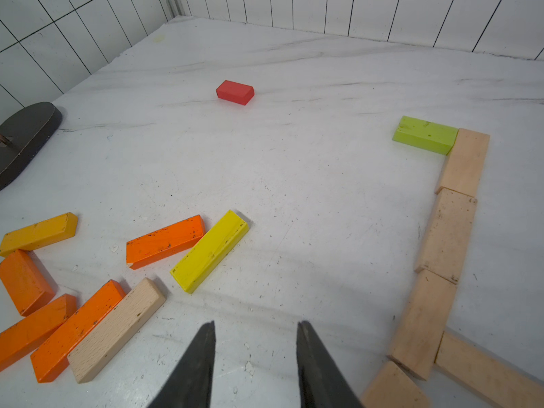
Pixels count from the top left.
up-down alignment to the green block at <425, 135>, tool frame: Up: 35 mm.
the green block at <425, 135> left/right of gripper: Right.
